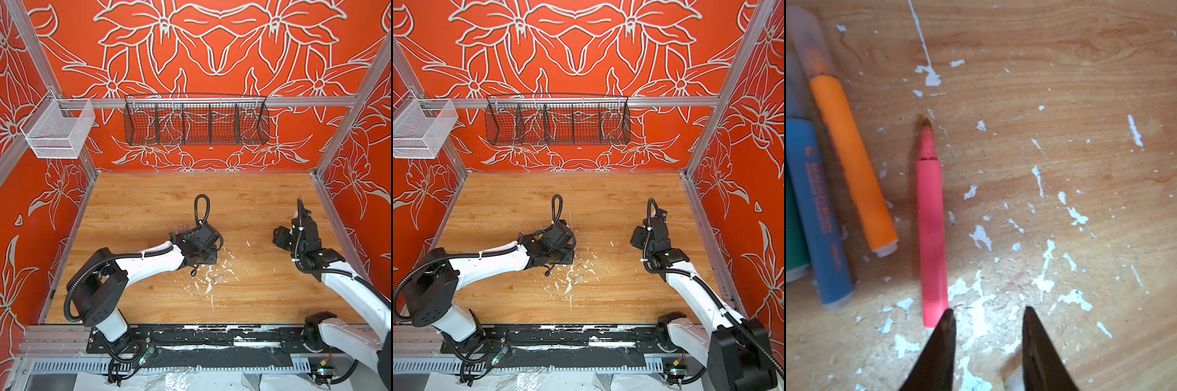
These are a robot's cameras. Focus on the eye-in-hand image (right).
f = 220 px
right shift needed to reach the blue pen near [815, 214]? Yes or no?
no
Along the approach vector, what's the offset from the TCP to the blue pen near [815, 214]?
4.1 cm
